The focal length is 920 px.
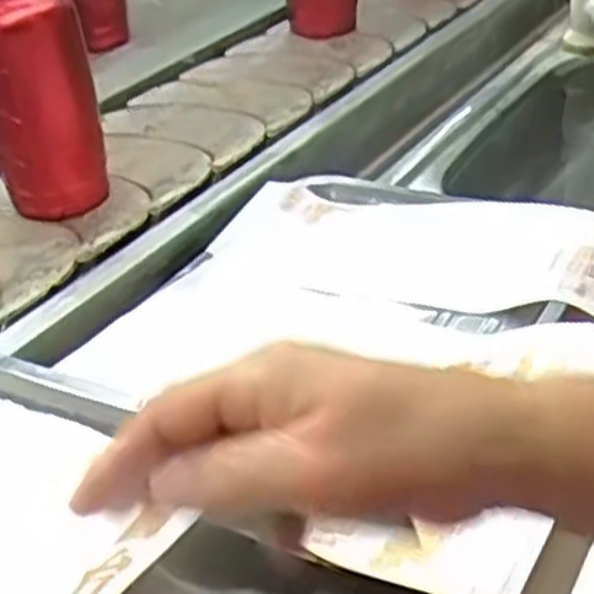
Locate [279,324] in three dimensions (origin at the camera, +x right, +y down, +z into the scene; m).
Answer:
(-0.012, 0.020, 0.649)

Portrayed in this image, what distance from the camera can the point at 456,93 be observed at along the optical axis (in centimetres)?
102.2

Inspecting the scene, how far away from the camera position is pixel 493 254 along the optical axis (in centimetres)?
61.6

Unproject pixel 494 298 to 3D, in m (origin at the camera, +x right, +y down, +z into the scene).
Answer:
(0.127, 0.001, 0.584)

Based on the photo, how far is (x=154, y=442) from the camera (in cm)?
28.7

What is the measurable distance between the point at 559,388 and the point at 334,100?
627mm

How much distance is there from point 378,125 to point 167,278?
1.014 feet

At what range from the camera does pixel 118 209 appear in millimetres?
728

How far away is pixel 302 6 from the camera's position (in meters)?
1.075

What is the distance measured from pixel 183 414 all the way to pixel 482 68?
804mm

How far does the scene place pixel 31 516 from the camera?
1.374 ft

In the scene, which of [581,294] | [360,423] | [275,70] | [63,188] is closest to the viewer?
[360,423]

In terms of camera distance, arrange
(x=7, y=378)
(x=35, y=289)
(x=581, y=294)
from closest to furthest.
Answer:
(x=7, y=378), (x=581, y=294), (x=35, y=289)

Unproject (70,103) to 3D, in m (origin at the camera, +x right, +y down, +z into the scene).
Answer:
(-0.169, -0.144, 0.695)

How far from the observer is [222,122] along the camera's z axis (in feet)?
2.873

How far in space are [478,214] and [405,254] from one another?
0.227ft

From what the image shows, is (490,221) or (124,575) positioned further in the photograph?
(490,221)

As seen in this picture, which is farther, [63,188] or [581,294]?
[63,188]

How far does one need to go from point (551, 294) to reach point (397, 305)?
0.104 meters

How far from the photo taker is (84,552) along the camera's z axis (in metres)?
0.388

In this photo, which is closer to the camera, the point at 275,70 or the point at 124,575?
the point at 124,575

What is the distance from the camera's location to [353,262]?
2.165 feet

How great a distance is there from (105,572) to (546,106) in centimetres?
81.0
